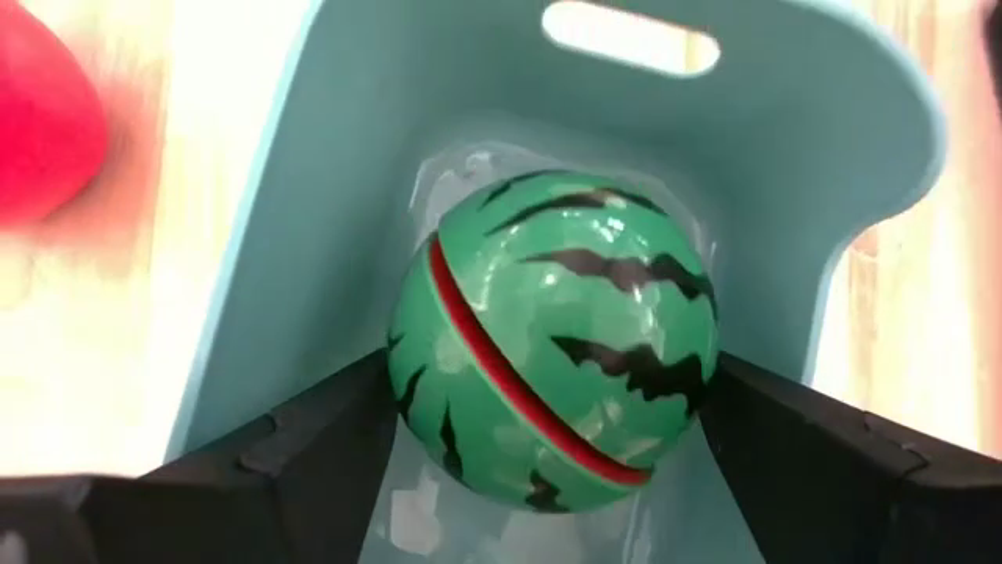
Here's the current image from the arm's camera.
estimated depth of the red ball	10.6 cm
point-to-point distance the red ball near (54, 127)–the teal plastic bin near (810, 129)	15.3 cm
